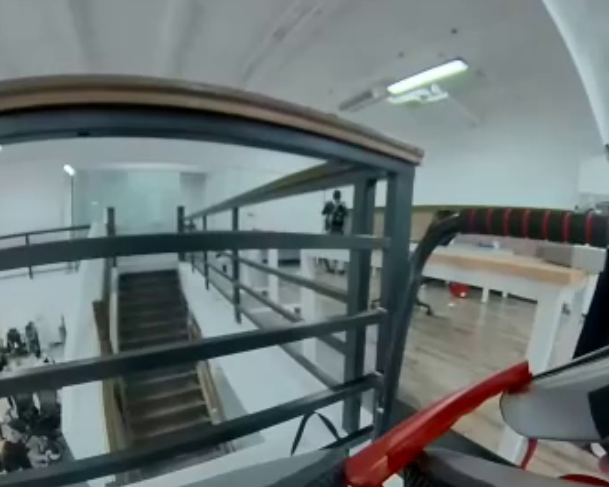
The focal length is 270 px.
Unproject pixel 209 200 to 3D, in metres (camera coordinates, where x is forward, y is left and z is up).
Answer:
(6.473, 2.130, 0.993)

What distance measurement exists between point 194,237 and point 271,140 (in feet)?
0.66

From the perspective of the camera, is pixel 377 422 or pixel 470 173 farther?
pixel 470 173

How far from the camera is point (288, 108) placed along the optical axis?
1.570 ft

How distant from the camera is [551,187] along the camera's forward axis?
298.2 centimetres

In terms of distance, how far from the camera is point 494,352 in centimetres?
162.2

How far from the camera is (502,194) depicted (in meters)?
3.67

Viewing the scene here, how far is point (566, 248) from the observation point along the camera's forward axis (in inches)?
25.89

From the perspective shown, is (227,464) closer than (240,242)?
No

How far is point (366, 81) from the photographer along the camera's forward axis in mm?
4545

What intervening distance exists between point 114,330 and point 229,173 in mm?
4025

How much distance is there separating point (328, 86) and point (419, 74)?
2136 mm

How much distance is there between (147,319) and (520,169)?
6.52 m

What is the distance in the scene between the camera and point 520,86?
10.336ft

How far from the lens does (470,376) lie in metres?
1.32

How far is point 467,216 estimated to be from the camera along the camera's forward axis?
13.40 inches

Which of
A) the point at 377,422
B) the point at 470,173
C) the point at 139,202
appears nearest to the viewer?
the point at 377,422

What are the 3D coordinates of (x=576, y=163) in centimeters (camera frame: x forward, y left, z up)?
(265.5, -344.8, 131.0)

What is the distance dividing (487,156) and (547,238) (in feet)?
15.41

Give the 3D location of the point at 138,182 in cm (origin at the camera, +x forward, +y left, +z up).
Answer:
(603.9, 361.6, 142.5)

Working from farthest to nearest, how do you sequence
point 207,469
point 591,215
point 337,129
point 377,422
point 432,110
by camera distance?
point 432,110 > point 207,469 > point 337,129 > point 377,422 > point 591,215

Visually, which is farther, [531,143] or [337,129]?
[531,143]

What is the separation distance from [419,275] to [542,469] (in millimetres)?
1004
